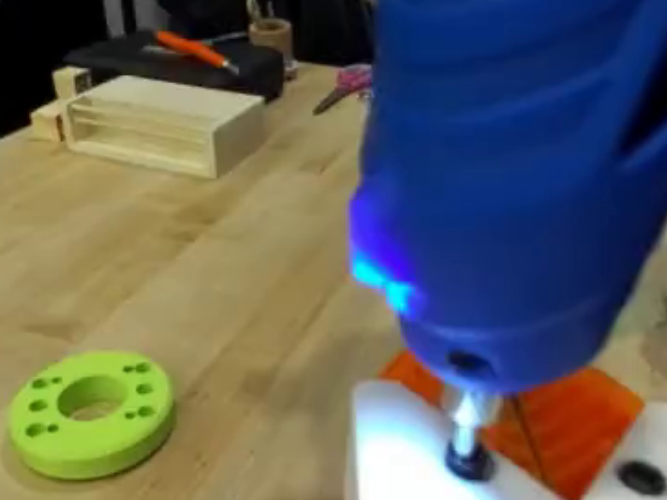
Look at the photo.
Prompt: Give your best guess for how wide the lime-green disc is.
[A] 8.5 cm
[B] 2.1 cm
[C] 3.4 cm
[D] 5.4 cm
Response: A

Prompt: i need the depth for the lime-green disc
[A] 58.4 cm
[B] 38.4 cm
Response: B

